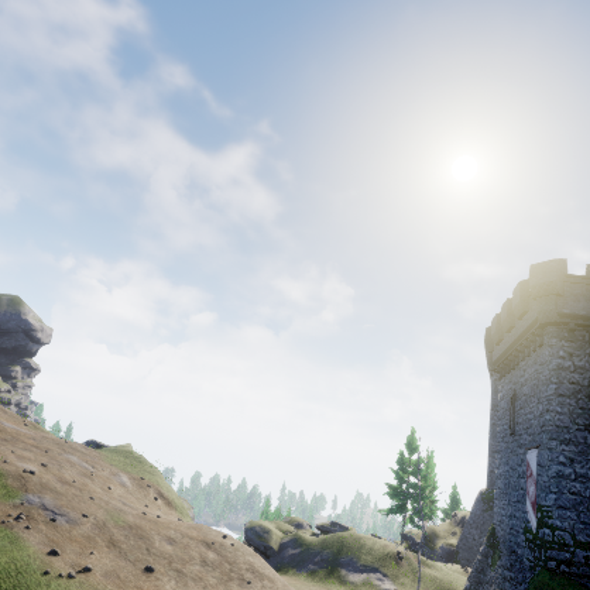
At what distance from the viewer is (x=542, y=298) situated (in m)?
21.9

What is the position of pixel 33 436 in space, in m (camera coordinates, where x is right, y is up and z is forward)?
(-14.77, -8.21, 26.00)

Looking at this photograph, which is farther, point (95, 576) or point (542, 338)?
point (542, 338)

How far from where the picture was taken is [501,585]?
71.2 ft

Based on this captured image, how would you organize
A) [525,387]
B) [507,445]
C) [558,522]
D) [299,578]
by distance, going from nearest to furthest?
1. [558,522]
2. [525,387]
3. [507,445]
4. [299,578]

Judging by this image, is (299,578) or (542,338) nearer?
(542,338)

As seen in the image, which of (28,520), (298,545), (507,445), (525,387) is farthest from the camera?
(298,545)

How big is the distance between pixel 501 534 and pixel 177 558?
1878cm

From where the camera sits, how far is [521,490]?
22257mm

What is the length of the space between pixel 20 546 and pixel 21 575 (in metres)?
1.44

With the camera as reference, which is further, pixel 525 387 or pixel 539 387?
pixel 525 387

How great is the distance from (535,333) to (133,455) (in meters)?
26.0

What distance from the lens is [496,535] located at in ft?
84.0

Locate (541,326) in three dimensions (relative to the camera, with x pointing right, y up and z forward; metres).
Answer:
(12.54, -1.70, 22.13)

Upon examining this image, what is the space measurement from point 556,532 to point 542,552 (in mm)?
1179

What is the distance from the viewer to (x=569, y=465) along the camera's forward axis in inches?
747

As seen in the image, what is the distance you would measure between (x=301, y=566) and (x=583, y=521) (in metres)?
19.4

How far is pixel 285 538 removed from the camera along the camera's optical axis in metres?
34.6

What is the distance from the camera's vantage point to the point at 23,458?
20.8 m

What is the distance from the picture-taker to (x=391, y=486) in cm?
4529

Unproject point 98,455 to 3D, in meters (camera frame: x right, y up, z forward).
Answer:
(-11.70, -9.75, 27.12)

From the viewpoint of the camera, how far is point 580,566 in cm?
1740

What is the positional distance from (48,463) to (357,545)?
20.8 m
